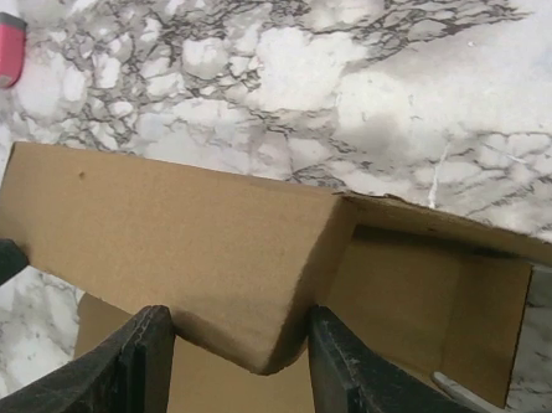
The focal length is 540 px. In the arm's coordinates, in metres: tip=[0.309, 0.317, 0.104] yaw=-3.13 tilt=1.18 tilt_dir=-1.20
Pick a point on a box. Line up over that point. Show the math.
Box: at (237, 248)
Where the gripper would land: (238, 317)
Offset right in the image ≈ 0.005 m
Offset up in the image ≈ 0.018 m
Image right, in the arm's axes = (cos(yaw), sin(yaw)) = (cos(-3.13), sin(-3.13)) = (-1.000, -0.012)
Image up, in the arm's axes = (-sin(yaw), cos(yaw)) = (0.012, -1.000)
Move = offset right · image right + offset up · image up = 0.005 · (-1.000, -0.012) + 0.018 · (0.012, -1.000) = (-0.005, -0.018) m
Goal = tip + move = (0.309, 0.317) + (-0.005, -0.018) = (0.304, 0.299) m
Length of the move = √((-0.005)² + (-0.018)²) = 0.019 m
Already lined up (within 0.02 m)? 0.019 < 0.02, so yes
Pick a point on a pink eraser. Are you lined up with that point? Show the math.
Pink eraser: at (0, 47)
Where the gripper would land: (238, 317)
Offset right in the image ≈ -0.308 m
Offset up in the image ≈ 0.228 m
Image right, in the arm's axes = (cos(yaw), sin(yaw)) = (cos(-3.13), sin(-3.13)) = (-1.000, -0.012)
Image up, in the arm's axes = (-sin(yaw), cos(yaw)) = (0.012, -1.000)
Move = offset right · image right + offset up · image up = -0.308 · (-1.000, -0.012) + 0.228 · (0.012, -1.000) = (0.311, -0.224) m
Goal = tip + move = (0.309, 0.317) + (0.311, -0.224) = (0.620, 0.093) m
Length of the move = √(0.311² + (-0.224)²) = 0.383 m
Lined up (within 0.02 m)? 0.383 ≥ 0.02, so no
